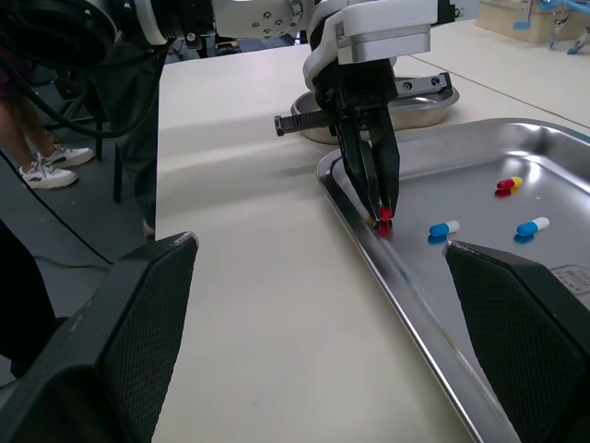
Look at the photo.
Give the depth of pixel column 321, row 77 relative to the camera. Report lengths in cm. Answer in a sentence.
From the lens, pixel column 321, row 77 is about 24.4 centimeters away.
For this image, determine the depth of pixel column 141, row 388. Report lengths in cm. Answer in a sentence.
Along the camera's viewing axis, pixel column 141, row 388 is 6.6 centimeters out.
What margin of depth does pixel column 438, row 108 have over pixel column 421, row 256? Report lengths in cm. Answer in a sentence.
Pixel column 438, row 108 is more remote from the camera than pixel column 421, row 256 by 12.6 centimeters.
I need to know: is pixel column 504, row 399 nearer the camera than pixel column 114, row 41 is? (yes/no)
yes
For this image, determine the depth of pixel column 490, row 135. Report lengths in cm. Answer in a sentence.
Pixel column 490, row 135 lies at roughly 29.9 centimeters from the camera.
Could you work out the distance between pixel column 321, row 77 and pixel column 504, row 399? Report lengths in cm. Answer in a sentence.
Between pixel column 321, row 77 and pixel column 504, row 399, the distance is 21.9 centimeters.
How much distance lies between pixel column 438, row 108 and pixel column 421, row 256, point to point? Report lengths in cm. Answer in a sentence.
The direct distance between pixel column 438, row 108 and pixel column 421, row 256 works out to 19.1 centimeters.
